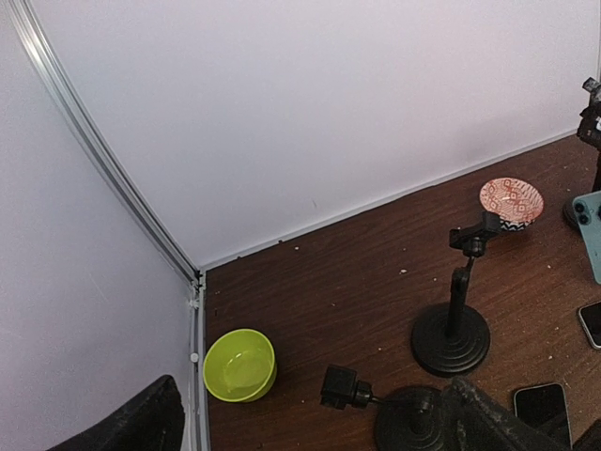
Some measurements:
- the spot at (82, 192) depth value: 404 mm
- the spot at (105, 357) depth (from camera): 339 mm
- the spot at (393, 364) distance from lens: 396 mm
- camera depth of the spot at (171, 437): 82 mm
- the spot at (192, 302) camera distance: 641 mm
